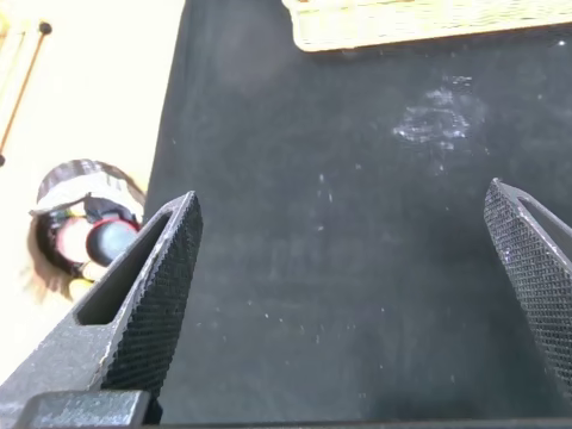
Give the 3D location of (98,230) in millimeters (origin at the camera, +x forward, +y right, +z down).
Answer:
(1112, -522, 45)

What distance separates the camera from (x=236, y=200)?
0.439 m

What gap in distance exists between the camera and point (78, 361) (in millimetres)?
69

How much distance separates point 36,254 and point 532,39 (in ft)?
4.016

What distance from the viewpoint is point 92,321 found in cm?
8.0

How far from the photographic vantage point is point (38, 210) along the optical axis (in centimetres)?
111.6

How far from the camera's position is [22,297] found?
1036 mm

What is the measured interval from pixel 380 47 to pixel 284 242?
0.274 meters

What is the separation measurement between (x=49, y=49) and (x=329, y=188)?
1543 mm

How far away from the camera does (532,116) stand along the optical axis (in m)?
0.391

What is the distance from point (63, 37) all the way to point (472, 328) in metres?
1.715

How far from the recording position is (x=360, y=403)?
33.8 centimetres

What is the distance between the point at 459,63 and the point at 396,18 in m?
0.091

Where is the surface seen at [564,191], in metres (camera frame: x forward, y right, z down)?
(0.356, 0.273, -0.023)

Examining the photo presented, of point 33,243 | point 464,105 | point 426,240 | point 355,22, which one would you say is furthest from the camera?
point 33,243

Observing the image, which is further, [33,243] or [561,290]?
[33,243]

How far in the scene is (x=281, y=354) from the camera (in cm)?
37.0

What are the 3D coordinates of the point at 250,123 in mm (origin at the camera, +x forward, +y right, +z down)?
(475, -42, -112)

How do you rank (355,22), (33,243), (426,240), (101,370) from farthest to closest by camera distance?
1. (33,243)
2. (355,22)
3. (426,240)
4. (101,370)

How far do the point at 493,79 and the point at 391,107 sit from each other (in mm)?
119

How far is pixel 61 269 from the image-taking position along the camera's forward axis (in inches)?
43.91

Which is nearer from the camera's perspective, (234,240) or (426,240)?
(426,240)
